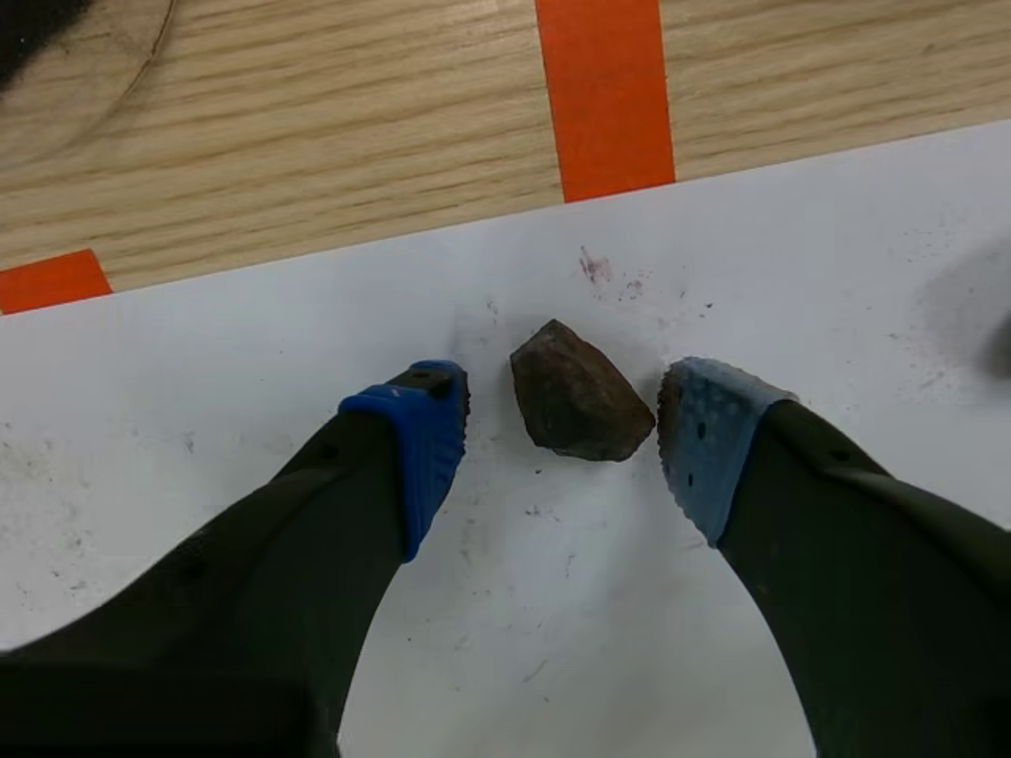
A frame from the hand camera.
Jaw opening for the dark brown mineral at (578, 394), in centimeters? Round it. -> I'd put it at 3 cm.
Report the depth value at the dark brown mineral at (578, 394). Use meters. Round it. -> Somewhere near 0.10 m.
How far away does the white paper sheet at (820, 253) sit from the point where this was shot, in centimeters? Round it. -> It's roughly 11 cm from the lens.
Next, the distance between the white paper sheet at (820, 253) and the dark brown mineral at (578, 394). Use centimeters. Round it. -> Roughly 5 cm in a straight line.
